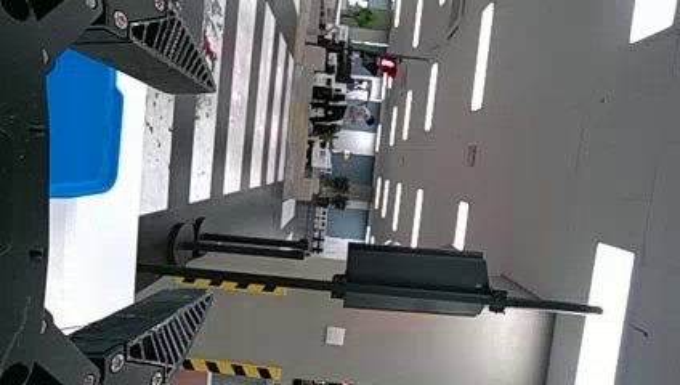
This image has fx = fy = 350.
depth of the spot at column 170, row 135 (m)	2.17
the spot at column 313, row 127 vs the spot at column 80, row 130 nearer camera	spot at column 80, row 130
range to the spot at column 262, row 289 (m)	2.40
farthest of the spot at column 271, row 218 and the spot at column 132, row 281	spot at column 271, row 218
viewer distance to the spot at column 82, row 194 (m)	0.37
measured distance the spot at column 313, row 127 to the spot at column 82, row 194 (m)	9.07
